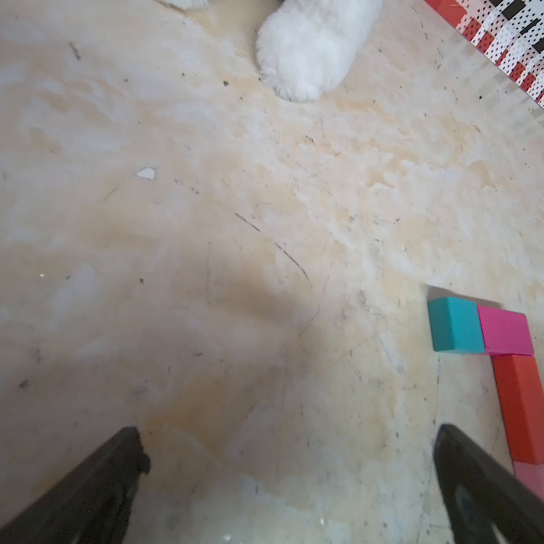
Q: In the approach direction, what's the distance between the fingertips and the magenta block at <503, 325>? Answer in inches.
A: 4.2 in
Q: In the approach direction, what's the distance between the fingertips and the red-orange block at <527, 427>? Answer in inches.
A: 2.6 in
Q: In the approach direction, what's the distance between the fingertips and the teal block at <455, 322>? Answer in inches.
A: 3.4 in
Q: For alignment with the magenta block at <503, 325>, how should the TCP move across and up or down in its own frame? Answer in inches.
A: right: 5.8 in and down: 1.5 in
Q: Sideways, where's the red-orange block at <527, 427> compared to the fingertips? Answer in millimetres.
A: right: 151 mm
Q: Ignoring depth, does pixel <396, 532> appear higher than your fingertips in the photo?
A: no
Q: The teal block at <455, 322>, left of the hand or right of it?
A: right
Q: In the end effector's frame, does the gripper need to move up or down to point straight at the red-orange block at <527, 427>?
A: down
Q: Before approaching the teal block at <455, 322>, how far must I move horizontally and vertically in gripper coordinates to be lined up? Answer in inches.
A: right: 4.0 in and down: 0.8 in
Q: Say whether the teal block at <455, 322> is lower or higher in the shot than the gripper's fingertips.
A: higher
